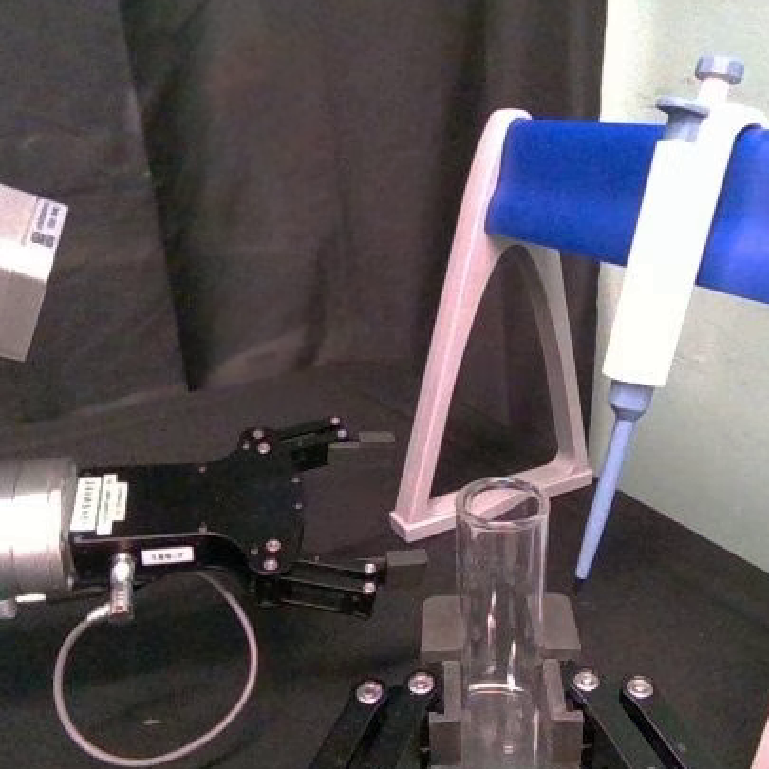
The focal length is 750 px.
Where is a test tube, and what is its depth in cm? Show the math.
Pixel: (502, 509)
Edge pixels: (464, 624), (540, 624)
Apparent size = 540 − 464 = 76 px
Actual size ≈ 1.5 cm
Depth = focal length × actual size ÷ apparent size = 750 × 1.5 ÷ 76 = 14.8 cm
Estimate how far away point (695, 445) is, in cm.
87.6
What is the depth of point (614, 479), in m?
0.348
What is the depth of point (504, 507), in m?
0.145
